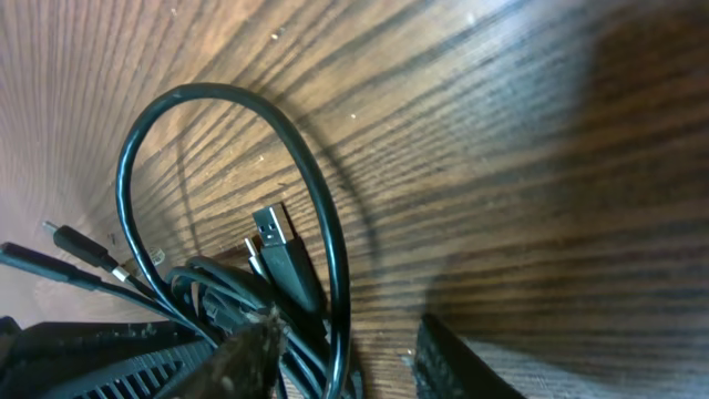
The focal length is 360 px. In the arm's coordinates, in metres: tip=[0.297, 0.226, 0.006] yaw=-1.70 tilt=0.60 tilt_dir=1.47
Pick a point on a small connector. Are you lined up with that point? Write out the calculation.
Small connector: pixel (284, 254)
Where the gripper would land if it went straight down: (383, 294)
Error right in the image ≈ -0.036 m
Error up in the image ≈ 0.003 m
Image right, in the arm's axes = (cos(yaw), sin(yaw)) = (cos(-1.70), sin(-1.70)) = (-0.129, -0.992)
Image up, in the arm's axes = (-sin(yaw), cos(yaw)) = (0.992, -0.129)
Move = error right × image right + error up × image up = -0.036 × (-0.129, -0.992) + 0.003 × (0.992, -0.129) = (0.008, 0.035) m
Goal = tip + move = (0.297, 0.226) + (0.008, 0.035) = (0.305, 0.261) m
Distance to move = √(0.008² + 0.035²) = 0.036 m
Lined up (within 0.02 m)? 0.036 ≥ 0.02, so no
